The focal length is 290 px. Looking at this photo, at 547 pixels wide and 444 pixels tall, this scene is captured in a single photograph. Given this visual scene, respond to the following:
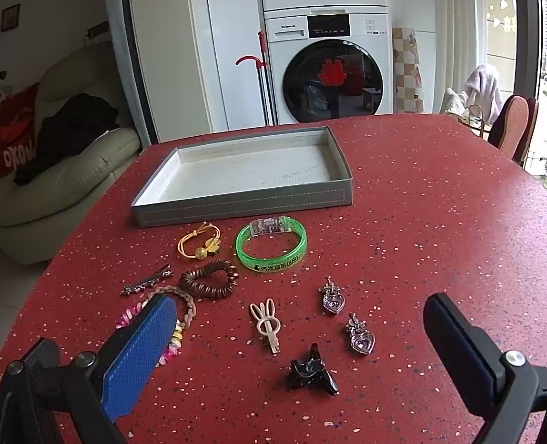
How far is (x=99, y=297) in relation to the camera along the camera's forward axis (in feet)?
0.931

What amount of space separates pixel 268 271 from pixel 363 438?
17.6 cm

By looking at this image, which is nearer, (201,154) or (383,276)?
(383,276)

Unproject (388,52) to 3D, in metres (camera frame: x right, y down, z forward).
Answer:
(0.545, -0.830, 1.174)

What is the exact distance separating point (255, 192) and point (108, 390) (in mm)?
295

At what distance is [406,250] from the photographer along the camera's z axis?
0.897ft

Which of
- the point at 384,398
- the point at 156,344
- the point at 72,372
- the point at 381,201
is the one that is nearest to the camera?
the point at 72,372

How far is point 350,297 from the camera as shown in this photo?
241 millimetres

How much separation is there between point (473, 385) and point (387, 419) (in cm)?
12.3

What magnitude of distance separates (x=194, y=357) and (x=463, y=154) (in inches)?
19.81

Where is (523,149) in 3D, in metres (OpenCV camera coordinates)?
(0.838, -0.240, 0.697)

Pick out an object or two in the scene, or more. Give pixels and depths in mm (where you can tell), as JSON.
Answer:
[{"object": "chair", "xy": [60, 185], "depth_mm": 938}, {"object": "beige clip", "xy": [267, 324], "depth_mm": 229}, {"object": "green bracelet", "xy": [270, 244]}, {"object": "grey tray", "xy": [239, 205], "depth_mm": 355}]

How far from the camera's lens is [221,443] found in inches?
6.05

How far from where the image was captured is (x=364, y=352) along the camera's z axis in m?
0.192

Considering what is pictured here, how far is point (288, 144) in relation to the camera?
521 millimetres

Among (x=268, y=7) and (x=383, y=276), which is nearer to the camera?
(x=383, y=276)

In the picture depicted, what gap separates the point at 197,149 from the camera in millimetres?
531

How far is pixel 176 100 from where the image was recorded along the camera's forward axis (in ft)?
3.628
